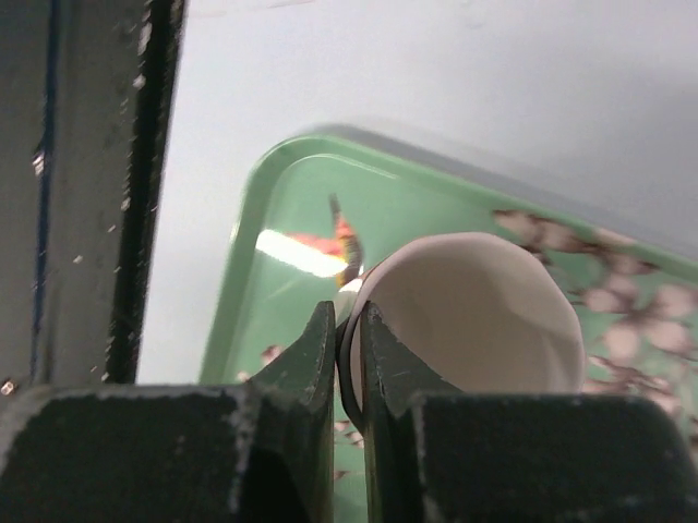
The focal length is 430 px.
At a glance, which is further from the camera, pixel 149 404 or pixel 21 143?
pixel 21 143

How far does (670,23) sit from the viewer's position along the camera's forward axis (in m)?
0.20

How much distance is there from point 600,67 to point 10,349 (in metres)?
0.43

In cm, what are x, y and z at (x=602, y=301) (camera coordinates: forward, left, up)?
(23.6, -13.8, -2.1)

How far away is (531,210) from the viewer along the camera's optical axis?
0.22 metres

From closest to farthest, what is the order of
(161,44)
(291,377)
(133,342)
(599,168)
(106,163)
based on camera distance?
(291,377) < (599,168) < (161,44) < (106,163) < (133,342)

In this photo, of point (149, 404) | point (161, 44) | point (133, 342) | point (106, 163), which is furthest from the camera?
point (133, 342)

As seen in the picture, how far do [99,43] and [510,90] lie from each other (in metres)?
0.24

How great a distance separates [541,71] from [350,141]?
105 millimetres

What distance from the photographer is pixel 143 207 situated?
27.9cm

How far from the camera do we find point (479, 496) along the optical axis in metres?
0.03

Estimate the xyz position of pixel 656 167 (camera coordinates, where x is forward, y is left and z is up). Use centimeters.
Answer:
(21.7, -15.6, 5.0)

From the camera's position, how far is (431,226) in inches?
9.55

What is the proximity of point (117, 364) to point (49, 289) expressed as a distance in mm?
72

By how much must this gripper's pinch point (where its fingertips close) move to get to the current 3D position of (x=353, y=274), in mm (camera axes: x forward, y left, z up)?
(108, -1, 11)

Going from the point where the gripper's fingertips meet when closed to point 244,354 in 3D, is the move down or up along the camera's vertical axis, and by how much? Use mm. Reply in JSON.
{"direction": "down", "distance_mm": 44}

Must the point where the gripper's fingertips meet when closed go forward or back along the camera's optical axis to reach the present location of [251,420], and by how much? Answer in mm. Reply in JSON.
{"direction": "back", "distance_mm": 108}

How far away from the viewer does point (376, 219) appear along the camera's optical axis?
0.25 meters

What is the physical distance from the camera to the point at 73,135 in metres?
0.27

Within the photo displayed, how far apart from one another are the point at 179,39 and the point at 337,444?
272 millimetres

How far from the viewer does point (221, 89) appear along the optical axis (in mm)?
247

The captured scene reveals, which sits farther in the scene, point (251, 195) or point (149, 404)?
point (251, 195)

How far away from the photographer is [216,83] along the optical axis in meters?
0.25

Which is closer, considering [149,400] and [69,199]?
[149,400]

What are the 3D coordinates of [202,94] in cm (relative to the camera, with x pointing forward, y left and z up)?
(25.0, 8.9, 10.0)

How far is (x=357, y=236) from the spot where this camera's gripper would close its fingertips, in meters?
0.11
